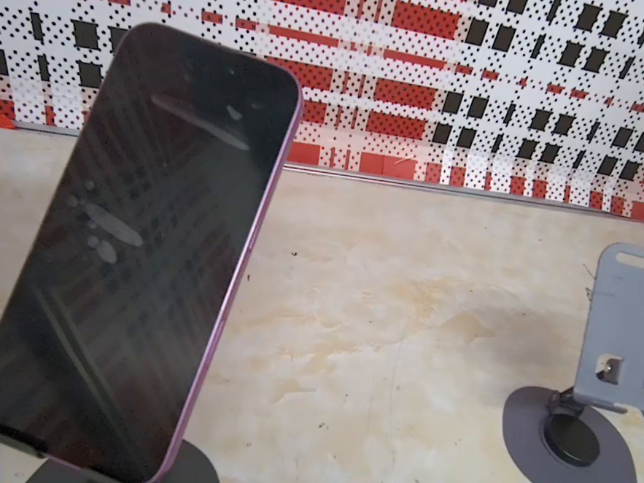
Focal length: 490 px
the purple-edged phone breadth	7.1 cm
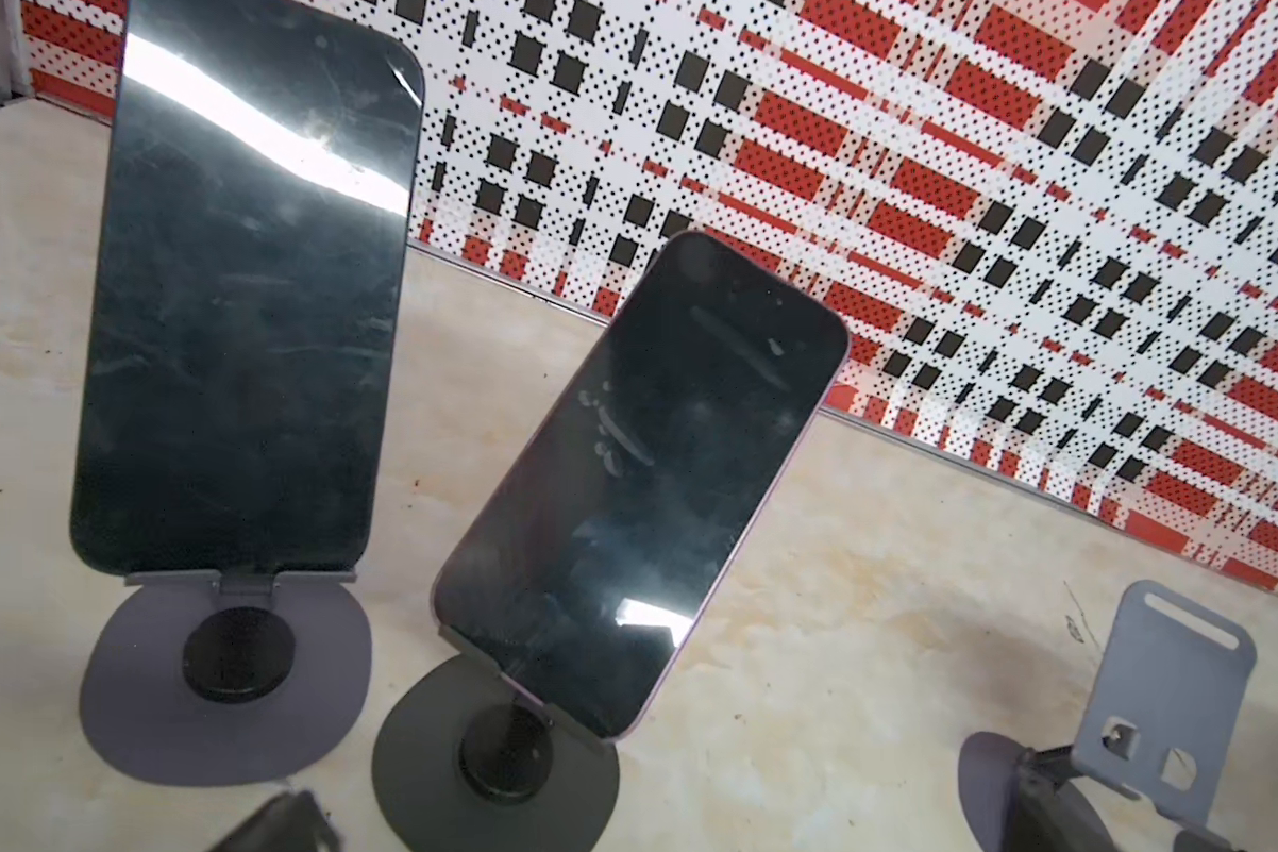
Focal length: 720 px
the larger phone at (x=592, y=554) breadth	7.0 cm
